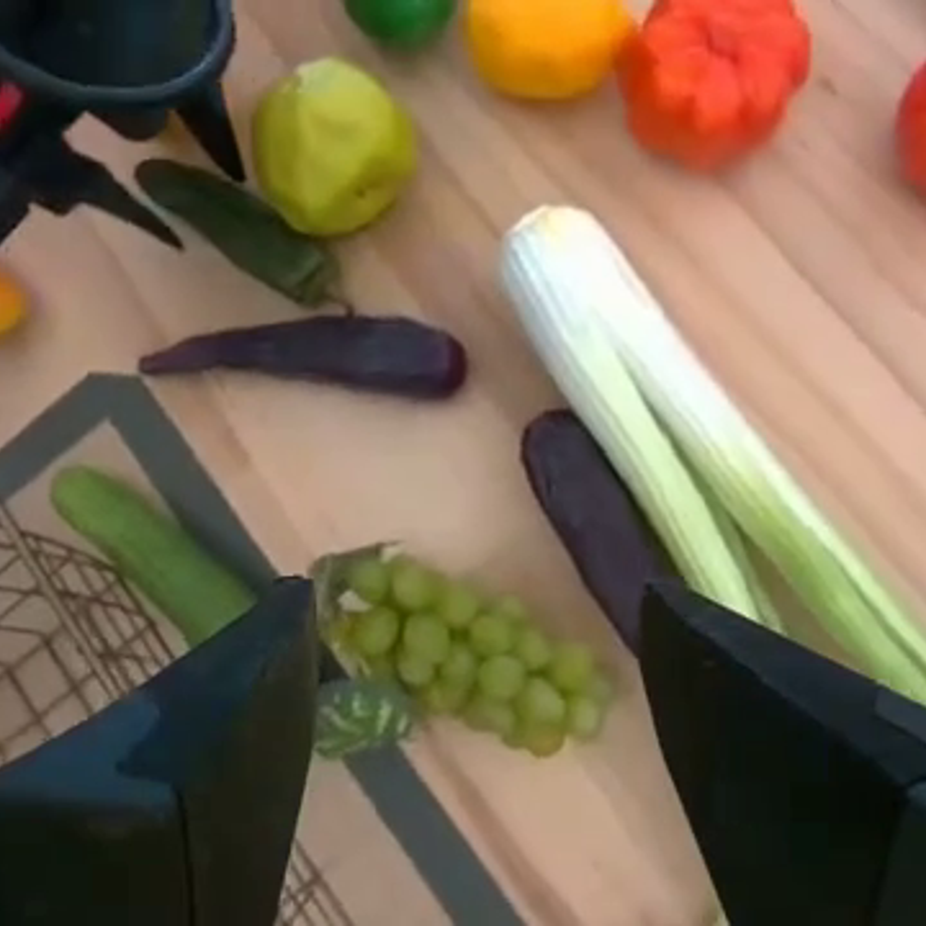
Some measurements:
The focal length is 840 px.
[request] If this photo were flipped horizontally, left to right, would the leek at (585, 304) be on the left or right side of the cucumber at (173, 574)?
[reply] left
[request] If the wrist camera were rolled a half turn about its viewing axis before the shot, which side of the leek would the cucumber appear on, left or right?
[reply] right
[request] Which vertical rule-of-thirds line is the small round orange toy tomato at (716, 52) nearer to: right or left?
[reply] right
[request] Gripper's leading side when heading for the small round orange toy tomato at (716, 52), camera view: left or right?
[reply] right
